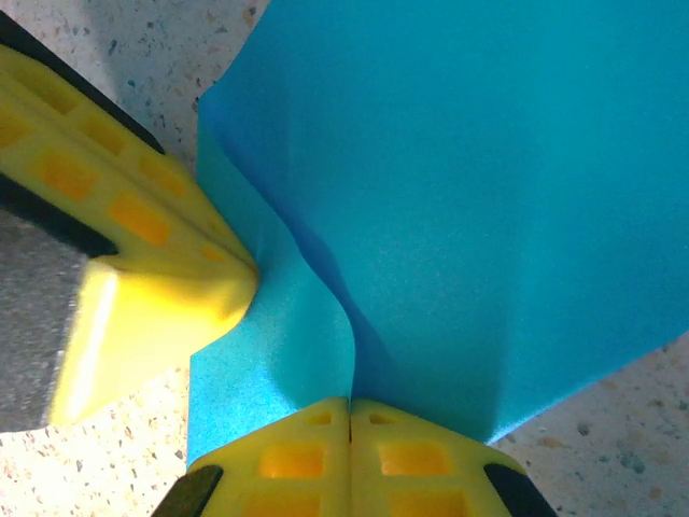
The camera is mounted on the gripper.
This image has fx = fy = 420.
Operator: Estimate depth: the spot at x=547, y=488.
A: 14 centimetres
B: 4 centimetres
C: 8 centimetres
D: 25 centimetres
Robot: C: 8 centimetres
Operator: Quick one: depth of the spot at x=317, y=235?
A: 4 centimetres
B: 9 centimetres
Robot: B: 9 centimetres
Operator: depth of the spot at x=212, y=386
A: 3 centimetres
B: 20 centimetres
C: 6 centimetres
D: 11 centimetres
Robot: D: 11 centimetres
Operator: how far away is the spot at x=654, y=197 from the camera in this shot
A: 6 centimetres
B: 3 centimetres
C: 5 centimetres
D: 2 centimetres
Robot: A: 6 centimetres
